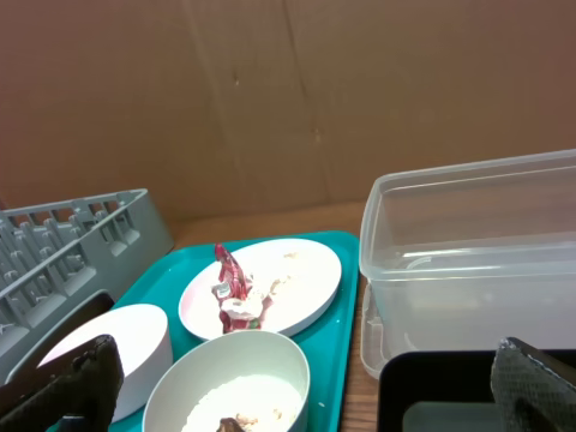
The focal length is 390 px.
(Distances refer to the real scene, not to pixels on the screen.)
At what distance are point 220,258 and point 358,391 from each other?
22.9cm

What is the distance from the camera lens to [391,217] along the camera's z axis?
425 mm

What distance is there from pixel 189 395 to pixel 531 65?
552mm

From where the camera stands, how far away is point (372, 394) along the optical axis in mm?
300

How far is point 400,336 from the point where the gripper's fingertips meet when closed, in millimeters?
241

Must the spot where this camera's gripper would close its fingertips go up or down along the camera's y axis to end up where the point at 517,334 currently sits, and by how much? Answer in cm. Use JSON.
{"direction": "down", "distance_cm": 5.3}

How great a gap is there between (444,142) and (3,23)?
0.744 meters

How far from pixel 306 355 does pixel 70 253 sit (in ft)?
1.034

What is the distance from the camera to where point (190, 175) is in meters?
0.707

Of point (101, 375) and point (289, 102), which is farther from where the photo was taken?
point (289, 102)

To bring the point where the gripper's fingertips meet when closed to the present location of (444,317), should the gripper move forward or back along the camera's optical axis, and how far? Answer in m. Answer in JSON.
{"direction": "forward", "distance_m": 0.186}

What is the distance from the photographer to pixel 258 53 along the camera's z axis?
1.884 ft

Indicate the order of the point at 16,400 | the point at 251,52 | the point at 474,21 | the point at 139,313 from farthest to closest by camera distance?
the point at 251,52, the point at 474,21, the point at 139,313, the point at 16,400

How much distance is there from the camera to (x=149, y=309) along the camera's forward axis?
397 millimetres

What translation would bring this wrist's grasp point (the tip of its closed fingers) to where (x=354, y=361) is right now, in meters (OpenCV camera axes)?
(0.054, 0.092, 0.240)

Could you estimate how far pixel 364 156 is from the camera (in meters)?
0.607

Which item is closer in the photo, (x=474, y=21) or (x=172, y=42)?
(x=474, y=21)

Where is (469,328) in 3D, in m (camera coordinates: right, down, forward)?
(0.136, 0.084, 0.285)

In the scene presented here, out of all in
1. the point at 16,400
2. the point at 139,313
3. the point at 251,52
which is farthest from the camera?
the point at 251,52

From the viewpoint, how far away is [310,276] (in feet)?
1.500

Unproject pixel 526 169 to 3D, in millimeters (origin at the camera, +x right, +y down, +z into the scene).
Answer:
(240, -46, 379)

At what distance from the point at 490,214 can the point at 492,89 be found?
0.210 meters

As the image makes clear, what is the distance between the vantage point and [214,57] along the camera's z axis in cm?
59.4

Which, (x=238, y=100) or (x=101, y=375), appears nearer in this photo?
(x=101, y=375)

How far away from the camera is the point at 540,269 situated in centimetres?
23.5

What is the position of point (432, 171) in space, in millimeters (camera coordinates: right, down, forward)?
(152, -47, 401)

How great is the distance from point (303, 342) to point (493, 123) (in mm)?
410
